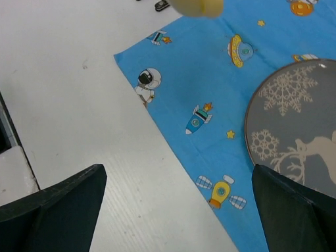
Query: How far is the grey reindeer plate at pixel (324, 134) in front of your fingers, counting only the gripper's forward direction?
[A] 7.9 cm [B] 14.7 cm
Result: B
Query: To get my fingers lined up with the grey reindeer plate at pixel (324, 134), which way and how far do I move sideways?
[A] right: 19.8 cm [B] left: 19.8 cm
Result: A
